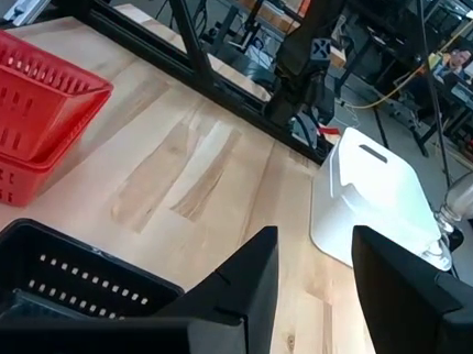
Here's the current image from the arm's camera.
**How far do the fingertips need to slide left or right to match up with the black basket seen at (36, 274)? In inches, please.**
left by 6.7 in

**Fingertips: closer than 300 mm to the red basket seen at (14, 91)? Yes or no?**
yes

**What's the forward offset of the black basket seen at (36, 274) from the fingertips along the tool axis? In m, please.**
0.095 m

